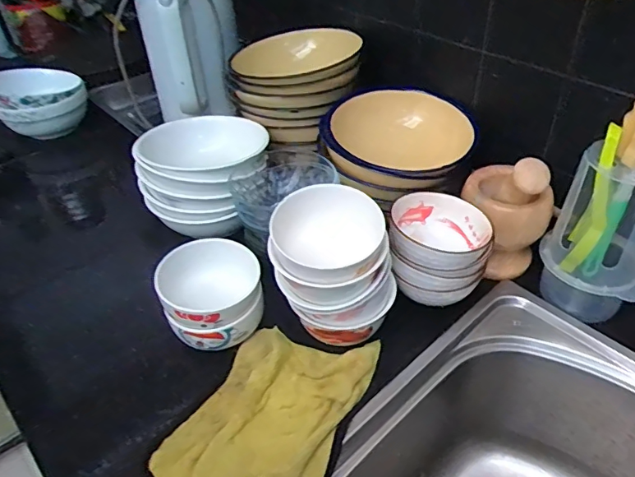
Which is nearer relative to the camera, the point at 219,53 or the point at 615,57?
the point at 615,57

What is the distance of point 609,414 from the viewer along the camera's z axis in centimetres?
53.1

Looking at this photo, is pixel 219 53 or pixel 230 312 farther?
pixel 219 53

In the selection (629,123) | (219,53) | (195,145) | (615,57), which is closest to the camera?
(629,123)

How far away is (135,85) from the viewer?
38.87 inches

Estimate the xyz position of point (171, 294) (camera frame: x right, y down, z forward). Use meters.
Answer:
(-0.155, 0.059, 0.545)

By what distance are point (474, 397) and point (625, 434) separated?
6.54 inches

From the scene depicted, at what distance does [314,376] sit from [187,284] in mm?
169

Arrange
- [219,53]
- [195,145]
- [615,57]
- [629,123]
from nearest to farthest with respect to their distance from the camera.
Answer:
[629,123] < [615,57] < [195,145] < [219,53]

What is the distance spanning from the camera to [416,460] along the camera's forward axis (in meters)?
0.565

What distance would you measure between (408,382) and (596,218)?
0.252 m

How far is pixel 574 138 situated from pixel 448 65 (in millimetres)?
217

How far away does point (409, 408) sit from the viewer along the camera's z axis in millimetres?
494

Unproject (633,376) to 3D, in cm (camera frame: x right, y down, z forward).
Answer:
(34.0, 14.8, 51.8)

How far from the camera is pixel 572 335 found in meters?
0.550

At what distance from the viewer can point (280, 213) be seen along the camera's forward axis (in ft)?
1.616

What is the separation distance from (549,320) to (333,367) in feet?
0.834

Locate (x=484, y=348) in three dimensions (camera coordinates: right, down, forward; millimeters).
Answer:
(183, 121, 541)

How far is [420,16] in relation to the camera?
668 millimetres

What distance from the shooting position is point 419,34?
0.674m

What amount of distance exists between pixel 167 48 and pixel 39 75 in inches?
12.57

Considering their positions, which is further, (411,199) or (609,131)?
(411,199)

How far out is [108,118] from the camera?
920 mm
